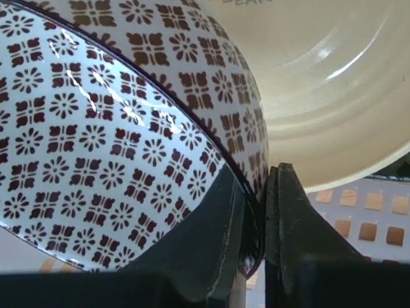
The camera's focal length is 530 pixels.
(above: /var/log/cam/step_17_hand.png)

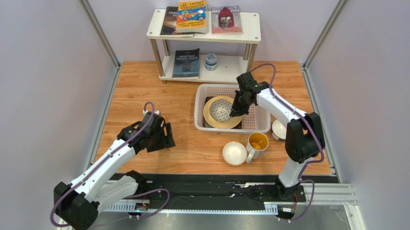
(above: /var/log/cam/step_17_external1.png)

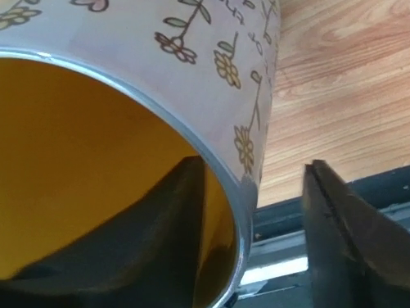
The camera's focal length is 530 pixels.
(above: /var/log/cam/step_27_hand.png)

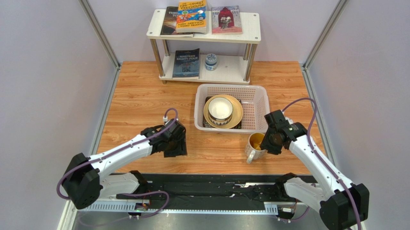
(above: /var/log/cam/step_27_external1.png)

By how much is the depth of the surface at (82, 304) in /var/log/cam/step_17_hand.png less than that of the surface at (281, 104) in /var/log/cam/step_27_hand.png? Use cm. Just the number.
19.6

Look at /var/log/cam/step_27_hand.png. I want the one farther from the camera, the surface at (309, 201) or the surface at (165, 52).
surface at (309, 201)

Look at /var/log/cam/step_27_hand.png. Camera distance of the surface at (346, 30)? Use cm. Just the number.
20.4

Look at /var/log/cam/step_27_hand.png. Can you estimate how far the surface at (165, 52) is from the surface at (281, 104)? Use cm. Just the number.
12.8

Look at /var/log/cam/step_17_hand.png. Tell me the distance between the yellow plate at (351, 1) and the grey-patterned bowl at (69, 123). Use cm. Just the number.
11.3

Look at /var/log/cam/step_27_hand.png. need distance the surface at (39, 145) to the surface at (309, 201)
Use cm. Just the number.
9.3

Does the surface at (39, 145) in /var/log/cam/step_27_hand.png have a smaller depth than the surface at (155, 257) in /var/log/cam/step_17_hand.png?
no

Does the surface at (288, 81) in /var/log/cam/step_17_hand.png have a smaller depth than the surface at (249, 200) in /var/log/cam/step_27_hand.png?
no

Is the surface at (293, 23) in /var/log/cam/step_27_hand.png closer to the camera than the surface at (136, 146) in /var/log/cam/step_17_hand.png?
no

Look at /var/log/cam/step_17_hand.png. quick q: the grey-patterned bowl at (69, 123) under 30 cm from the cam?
yes

